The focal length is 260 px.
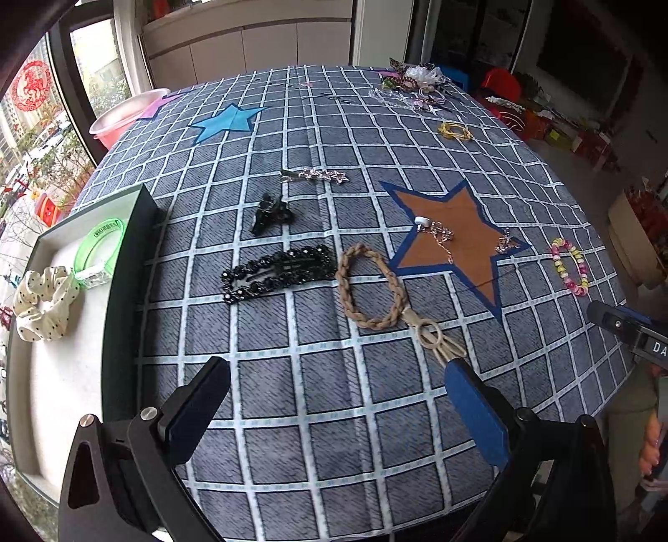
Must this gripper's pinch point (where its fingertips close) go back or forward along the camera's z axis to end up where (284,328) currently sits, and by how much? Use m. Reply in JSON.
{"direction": "forward", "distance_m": 0.033}

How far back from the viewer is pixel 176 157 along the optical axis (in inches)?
9.85

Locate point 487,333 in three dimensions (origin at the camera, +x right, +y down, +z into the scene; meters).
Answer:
(0.112, 0.036, 0.166)

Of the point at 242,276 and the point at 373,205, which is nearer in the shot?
the point at 242,276

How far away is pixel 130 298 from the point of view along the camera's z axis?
0.503ft

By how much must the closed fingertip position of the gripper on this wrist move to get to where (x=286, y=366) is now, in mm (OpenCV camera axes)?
(-31, 15, 21)

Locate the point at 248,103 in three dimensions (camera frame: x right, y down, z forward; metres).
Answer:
(-0.147, -0.300, 0.329)

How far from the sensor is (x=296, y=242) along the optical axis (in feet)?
0.642

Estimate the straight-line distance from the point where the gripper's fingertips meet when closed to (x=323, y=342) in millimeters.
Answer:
29

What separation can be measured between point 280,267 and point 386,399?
0.369ft

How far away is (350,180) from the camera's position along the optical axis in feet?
0.767

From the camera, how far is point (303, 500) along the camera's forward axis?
112 millimetres

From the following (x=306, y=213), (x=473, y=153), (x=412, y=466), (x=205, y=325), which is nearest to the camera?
(x=412, y=466)

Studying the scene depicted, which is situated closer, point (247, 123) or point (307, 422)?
point (307, 422)

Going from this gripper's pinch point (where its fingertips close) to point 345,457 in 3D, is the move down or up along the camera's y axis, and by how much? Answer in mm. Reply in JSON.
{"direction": "down", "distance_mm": 67}

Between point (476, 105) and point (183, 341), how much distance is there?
65.0 centimetres

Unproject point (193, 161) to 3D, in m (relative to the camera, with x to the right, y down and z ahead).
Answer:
(-0.171, -0.148, 0.248)

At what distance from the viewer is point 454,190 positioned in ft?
0.776

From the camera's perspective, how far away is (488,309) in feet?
0.575

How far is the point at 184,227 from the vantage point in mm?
199

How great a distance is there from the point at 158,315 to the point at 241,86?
0.478 metres

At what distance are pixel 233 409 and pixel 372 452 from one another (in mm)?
88

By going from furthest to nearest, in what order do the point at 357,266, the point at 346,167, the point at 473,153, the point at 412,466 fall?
the point at 473,153 → the point at 346,167 → the point at 357,266 → the point at 412,466

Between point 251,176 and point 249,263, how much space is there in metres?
0.110

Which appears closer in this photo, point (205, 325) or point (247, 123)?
point (205, 325)

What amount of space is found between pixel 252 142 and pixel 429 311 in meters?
0.265

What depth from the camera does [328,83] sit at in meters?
0.376
